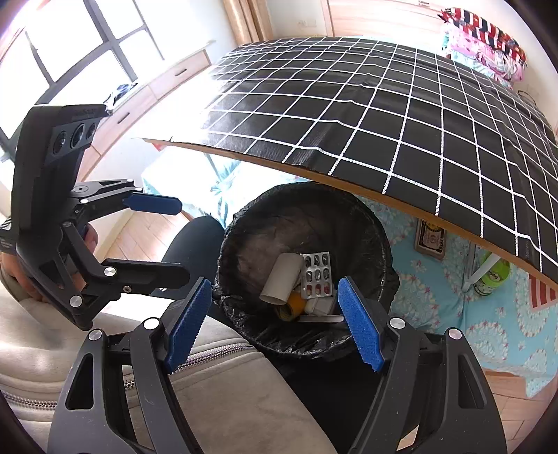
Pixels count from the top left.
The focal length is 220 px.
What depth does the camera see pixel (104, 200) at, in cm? 13.3 cm
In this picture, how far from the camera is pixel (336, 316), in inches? 13.1 in
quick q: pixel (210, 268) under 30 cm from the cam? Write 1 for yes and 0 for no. 0
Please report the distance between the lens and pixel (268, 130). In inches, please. 9.1 in
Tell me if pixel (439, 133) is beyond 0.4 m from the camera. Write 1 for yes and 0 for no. 0
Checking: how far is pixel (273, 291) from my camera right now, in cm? 36.2 cm
